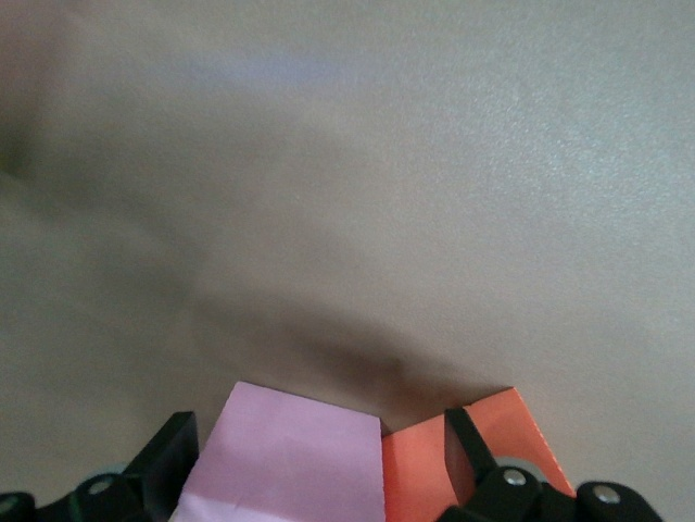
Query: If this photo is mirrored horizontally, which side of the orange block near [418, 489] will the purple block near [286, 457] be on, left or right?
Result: right
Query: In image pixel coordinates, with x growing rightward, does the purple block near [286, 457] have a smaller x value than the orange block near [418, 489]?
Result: yes
